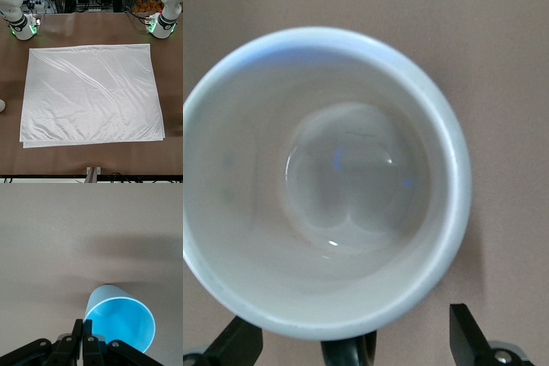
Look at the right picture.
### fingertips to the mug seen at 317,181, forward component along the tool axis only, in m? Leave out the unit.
0.027

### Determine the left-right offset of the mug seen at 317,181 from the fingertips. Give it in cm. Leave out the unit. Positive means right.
-2.3

